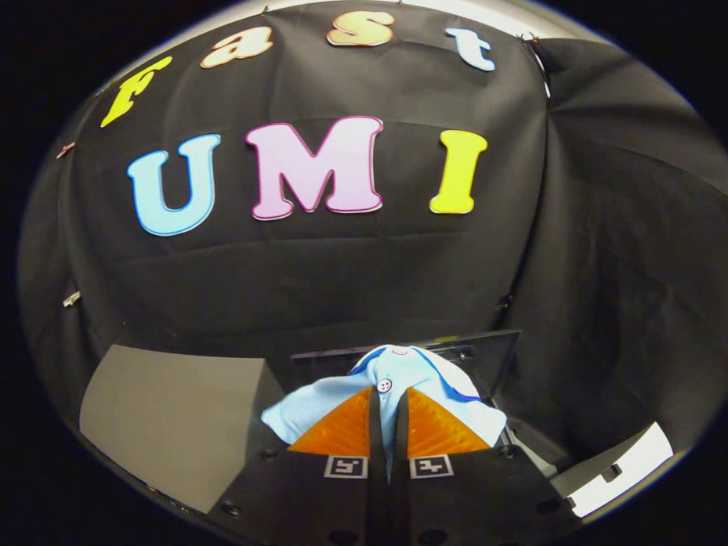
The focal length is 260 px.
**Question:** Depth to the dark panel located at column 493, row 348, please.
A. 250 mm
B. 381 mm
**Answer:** B

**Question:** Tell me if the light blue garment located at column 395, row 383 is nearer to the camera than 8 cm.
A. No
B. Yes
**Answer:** A

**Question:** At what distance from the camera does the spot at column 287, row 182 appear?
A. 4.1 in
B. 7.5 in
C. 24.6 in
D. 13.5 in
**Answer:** C

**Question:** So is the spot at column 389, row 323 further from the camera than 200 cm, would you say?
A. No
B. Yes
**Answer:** A

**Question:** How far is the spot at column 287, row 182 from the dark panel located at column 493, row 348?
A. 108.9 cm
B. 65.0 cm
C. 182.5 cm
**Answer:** B

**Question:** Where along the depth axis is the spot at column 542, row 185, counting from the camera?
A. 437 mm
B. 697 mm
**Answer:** B

